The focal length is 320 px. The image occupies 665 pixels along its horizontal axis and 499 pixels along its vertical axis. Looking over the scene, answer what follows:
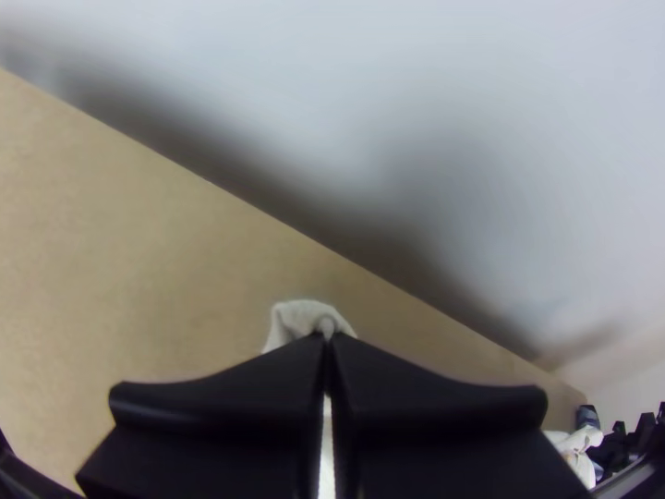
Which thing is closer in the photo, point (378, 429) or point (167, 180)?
point (378, 429)

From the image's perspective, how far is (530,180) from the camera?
0.339m

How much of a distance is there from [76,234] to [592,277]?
2.245 ft

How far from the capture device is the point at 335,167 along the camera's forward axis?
14.67 inches

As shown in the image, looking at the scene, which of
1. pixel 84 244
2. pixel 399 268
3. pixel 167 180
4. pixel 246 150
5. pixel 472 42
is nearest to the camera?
pixel 84 244

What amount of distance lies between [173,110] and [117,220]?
26.1 centimetres

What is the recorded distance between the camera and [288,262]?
19.2 cm

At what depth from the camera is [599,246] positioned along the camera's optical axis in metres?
0.388

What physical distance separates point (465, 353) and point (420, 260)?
0.756 feet

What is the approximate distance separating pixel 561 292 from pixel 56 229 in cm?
68.4

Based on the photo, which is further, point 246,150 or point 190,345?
point 246,150

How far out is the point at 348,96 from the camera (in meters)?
0.303

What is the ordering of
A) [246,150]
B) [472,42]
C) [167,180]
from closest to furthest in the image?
1. [167,180]
2. [472,42]
3. [246,150]

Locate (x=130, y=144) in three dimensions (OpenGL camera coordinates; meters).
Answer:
(-0.122, 0.065, -0.159)

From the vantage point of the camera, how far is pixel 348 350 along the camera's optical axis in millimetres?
76

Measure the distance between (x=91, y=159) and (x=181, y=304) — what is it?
0.101m

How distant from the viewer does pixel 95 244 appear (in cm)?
12.2

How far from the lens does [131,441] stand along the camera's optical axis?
0.033m

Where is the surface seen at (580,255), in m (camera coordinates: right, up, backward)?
(0.410, -0.008, -0.411)

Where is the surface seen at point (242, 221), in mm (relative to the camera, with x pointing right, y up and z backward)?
(-54, 17, -185)

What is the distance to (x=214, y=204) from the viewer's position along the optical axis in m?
0.179

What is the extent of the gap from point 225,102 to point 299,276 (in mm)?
244

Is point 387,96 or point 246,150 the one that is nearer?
point 387,96
